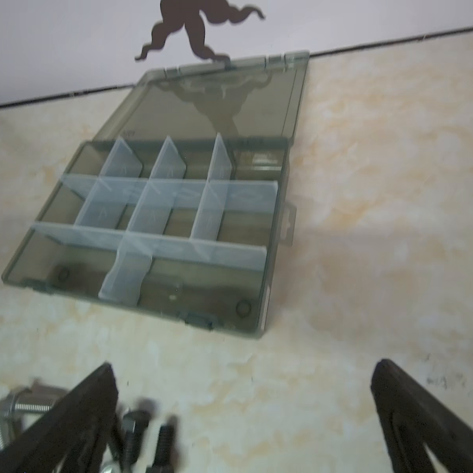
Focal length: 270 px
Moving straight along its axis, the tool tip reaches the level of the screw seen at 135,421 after 69 mm.
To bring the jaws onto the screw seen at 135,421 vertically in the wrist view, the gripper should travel 150 mm down.
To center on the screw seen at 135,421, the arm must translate left.
